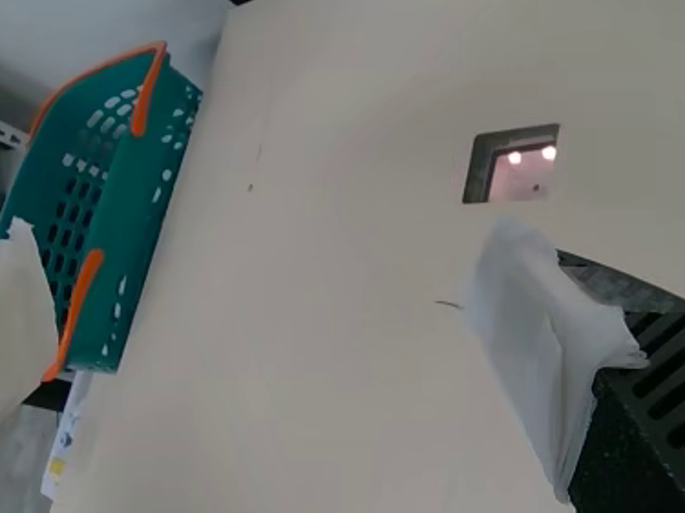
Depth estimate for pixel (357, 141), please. 57.1 cm from the camera.
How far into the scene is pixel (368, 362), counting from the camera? 48.9 cm, roughly.
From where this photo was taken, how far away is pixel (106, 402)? It's roughly 69.2 cm from the lens.
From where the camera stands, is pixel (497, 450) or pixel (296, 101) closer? Pixel (497, 450).
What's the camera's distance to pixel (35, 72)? The depth is 112.0 cm.
